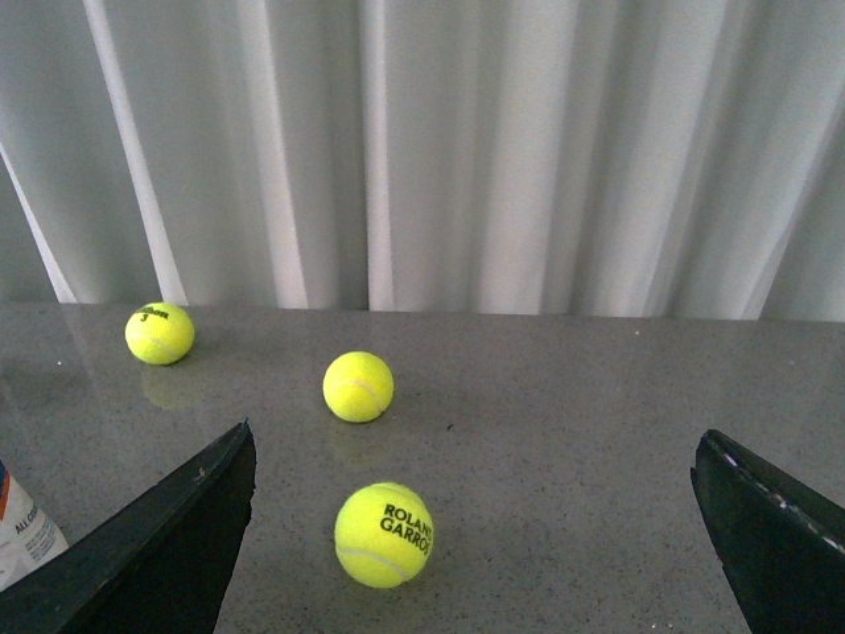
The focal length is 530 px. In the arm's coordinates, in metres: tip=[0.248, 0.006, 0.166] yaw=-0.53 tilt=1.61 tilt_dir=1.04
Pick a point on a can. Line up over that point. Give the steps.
Can: at (20, 530)
Going straight down, the gripper lands: below the picture
Gap right in the picture ≈ -0.249 m
Gap up in the picture ≈ 0.136 m
Picture right, in the arm's axes = (cos(yaw), sin(yaw)) = (cos(-0.53), sin(-0.53)) = (0.863, -0.506)
Picture up, in the arm's axes = (-sin(yaw), cos(yaw)) = (0.506, 0.863)
Move = gap right × picture right + gap up × picture up = -0.249 × (0.863, -0.506) + 0.136 × (0.506, 0.863) = (-0.146, 0.243) m
Goal = tip + move = (0.248, 0.006) + (-0.146, 0.243) = (0.102, 0.249) m
Length of the move = √((-0.146)² + 0.243²) = 0.283 m
Lined up to begin with (within 0.02 m)? 0.283 ≥ 0.02, so no
